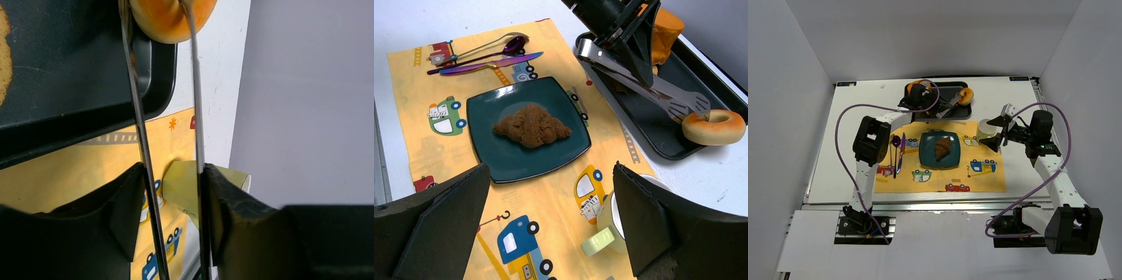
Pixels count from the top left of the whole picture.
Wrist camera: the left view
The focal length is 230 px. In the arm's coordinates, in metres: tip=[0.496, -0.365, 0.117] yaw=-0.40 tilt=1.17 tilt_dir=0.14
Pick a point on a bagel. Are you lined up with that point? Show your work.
Bagel: at (170, 20)
Where the gripper would land, going straight down: (77, 143)
Error right in the picture ≈ 0.069 m
Error up in the picture ≈ 0.093 m
Picture right, in the arm's axes = (cos(yaw), sin(yaw)) = (cos(-0.40), sin(-0.40)) = (0.921, -0.389)
Picture up, in the arm's axes = (-sin(yaw), cos(yaw)) = (0.389, 0.921)
Move = error right × picture right + error up × picture up = 0.069 × (0.921, -0.389) + 0.093 × (0.389, 0.921) = (0.100, 0.059) m
New position = tip + move = (0.496, -0.365) + (0.100, 0.059) = (0.596, -0.306) m
Distance to move = √(0.100² + 0.059²) = 0.116 m
Lined up (within 0.02 m)? 0.116 ≥ 0.02, so no
